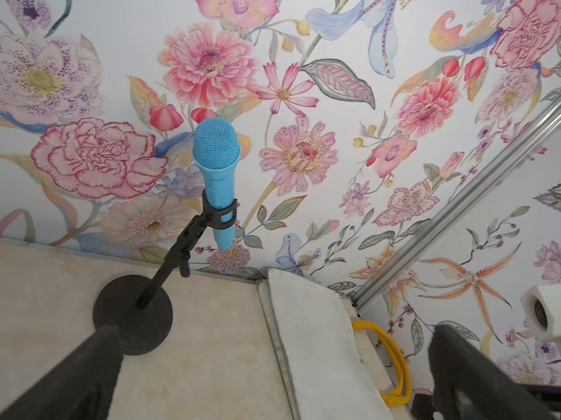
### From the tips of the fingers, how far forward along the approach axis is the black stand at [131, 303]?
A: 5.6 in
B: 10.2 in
B

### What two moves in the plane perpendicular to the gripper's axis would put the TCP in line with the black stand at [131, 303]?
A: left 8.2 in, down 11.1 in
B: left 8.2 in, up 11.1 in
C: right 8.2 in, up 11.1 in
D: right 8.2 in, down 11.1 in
A

